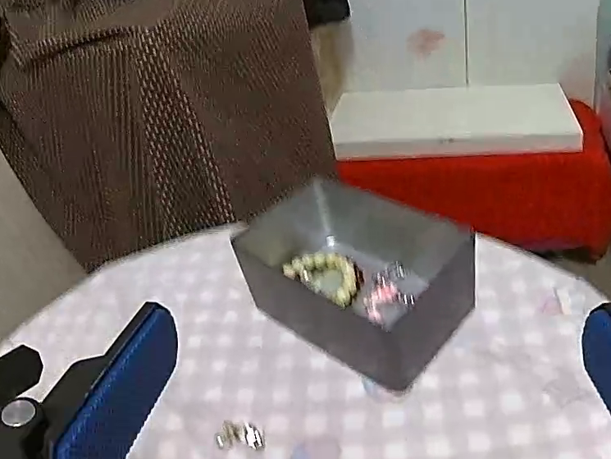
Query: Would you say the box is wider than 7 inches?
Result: no
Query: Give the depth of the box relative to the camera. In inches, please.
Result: 16.1
